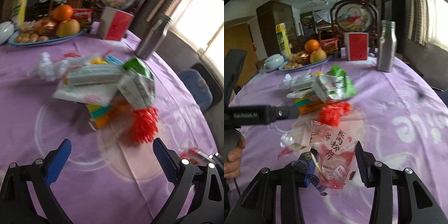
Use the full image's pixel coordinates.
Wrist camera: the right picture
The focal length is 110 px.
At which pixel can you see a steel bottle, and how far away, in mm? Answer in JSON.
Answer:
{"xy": [386, 46], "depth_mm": 298}

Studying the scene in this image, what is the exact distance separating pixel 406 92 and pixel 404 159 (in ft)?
0.685

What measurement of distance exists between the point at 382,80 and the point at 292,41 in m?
3.391

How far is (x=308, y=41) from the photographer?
419mm

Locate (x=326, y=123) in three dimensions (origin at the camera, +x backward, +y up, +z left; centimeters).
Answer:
(-19.1, -2.2, 1.7)

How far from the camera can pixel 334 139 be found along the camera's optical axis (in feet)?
0.359

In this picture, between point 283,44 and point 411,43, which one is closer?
point 283,44

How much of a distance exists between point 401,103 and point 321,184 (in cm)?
25.3

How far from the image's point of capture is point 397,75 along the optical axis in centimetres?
33.8

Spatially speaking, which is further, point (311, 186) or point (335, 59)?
point (335, 59)

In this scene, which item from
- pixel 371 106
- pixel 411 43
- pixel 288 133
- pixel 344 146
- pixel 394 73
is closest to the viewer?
pixel 344 146

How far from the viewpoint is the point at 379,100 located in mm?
247

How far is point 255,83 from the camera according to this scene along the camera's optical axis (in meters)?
0.457

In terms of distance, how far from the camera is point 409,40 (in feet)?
3.193

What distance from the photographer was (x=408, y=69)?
365 mm

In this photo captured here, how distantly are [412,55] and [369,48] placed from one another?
1116 mm

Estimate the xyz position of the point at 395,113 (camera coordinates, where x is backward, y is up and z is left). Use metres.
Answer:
(-0.213, -0.002, -0.134)

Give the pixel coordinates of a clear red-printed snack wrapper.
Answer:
(335, 152)

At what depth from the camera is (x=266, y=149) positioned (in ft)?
0.585
